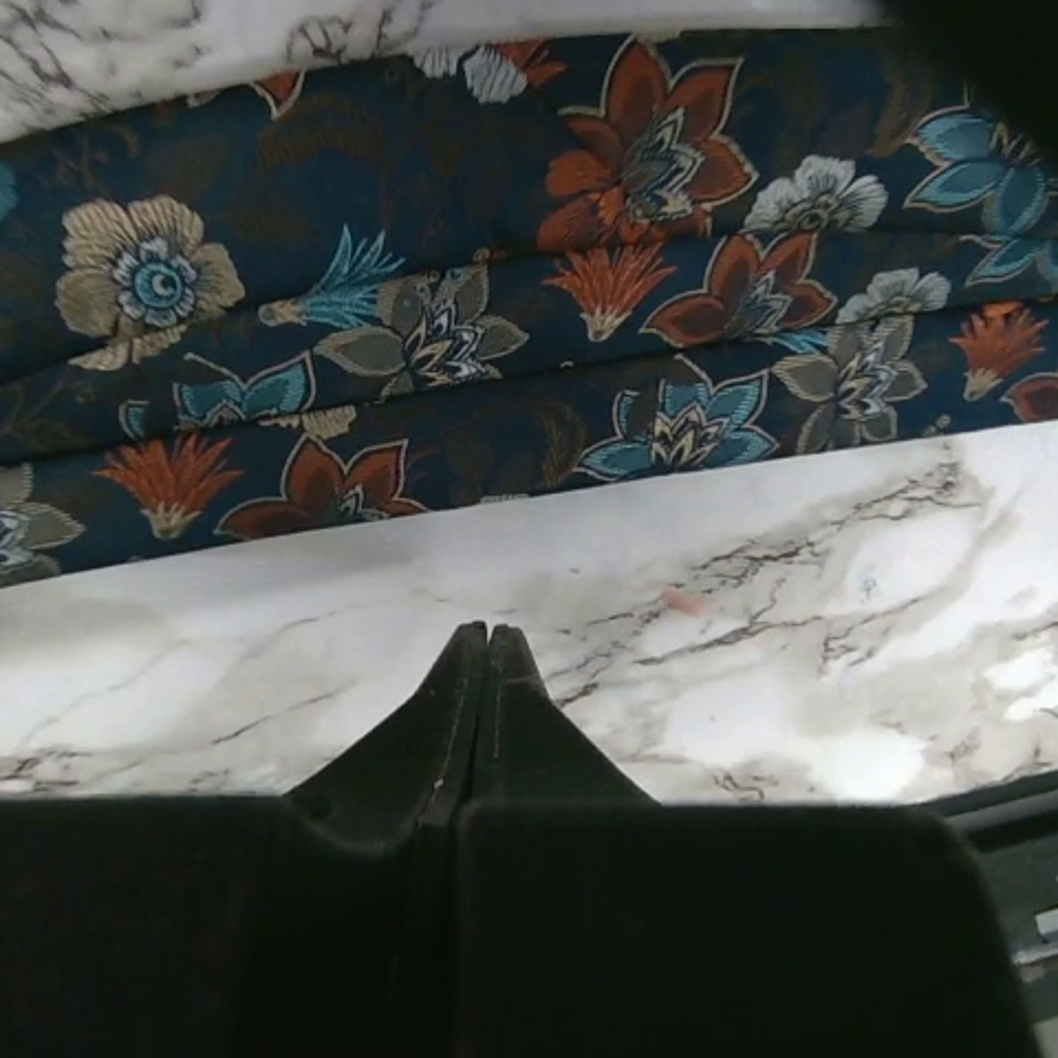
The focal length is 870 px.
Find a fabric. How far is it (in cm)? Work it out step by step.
Location: (384, 287)
Edge pixels: (429, 53), (501, 497)
Apparent size = √((501 - 429)² + (497 - 53)²) = 450 px
Actual size ≈ 7.5 cm
Distance = focal length · actual size / apparent size = 870 · 7.5 / 450 = 14.5 cm
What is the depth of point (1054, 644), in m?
0.241
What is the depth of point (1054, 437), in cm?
20.1
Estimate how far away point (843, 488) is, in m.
0.191
